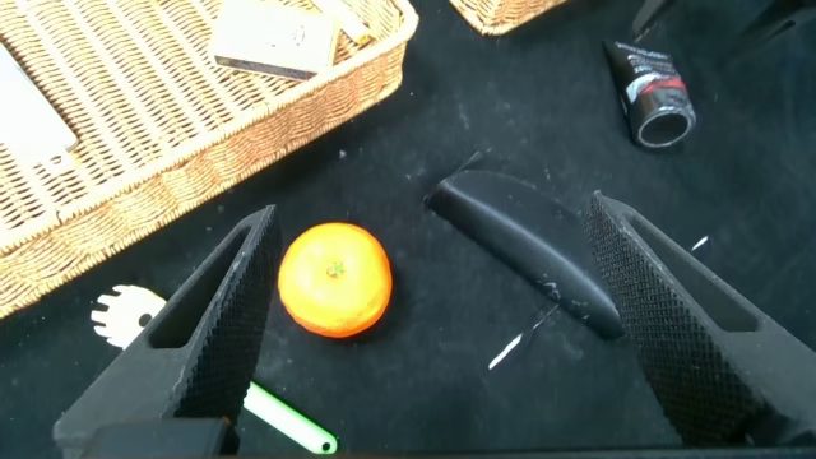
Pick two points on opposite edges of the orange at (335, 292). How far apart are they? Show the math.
Physical size ≈ 7.2 cm
Endpoints: (335, 223), (335, 337)
Apparent size = 337 - 223 = 114 px
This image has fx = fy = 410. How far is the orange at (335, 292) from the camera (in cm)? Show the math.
Depth = focal length * physical size / apparent size = 410 * 7.2 / 114 = 25.9 cm
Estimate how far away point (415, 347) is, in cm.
29.4
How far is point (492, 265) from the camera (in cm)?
32.4
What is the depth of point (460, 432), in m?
0.278
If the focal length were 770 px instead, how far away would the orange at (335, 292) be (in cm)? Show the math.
Depth = focal length * physical size / apparent size = 770 * 7.2 / 114 = 48.6 cm
